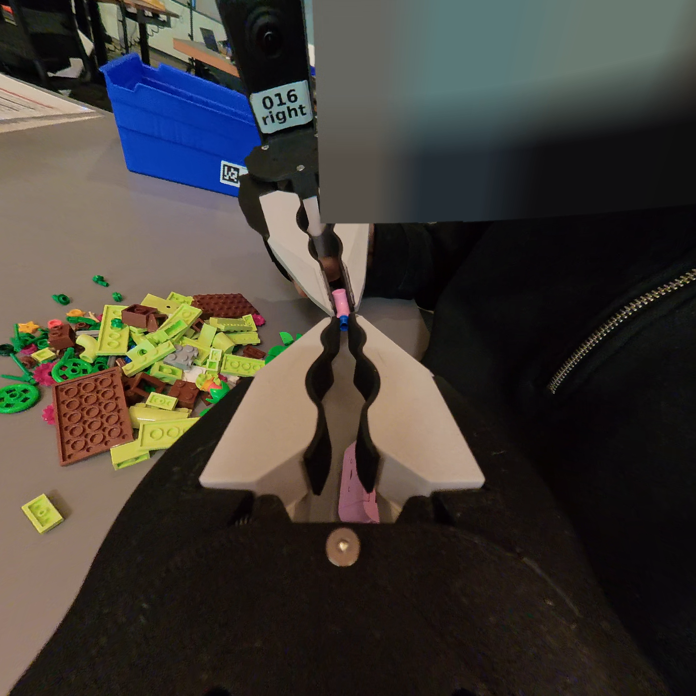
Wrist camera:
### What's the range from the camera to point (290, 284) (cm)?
33.8 centimeters

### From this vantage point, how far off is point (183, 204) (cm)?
38.2 centimeters

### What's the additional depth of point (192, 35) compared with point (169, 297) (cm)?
363.8 centimeters

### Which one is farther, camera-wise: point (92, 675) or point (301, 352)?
Point (301, 352)

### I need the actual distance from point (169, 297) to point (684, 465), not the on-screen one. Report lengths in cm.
32.4 centimeters

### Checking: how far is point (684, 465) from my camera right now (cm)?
12.5 centimeters

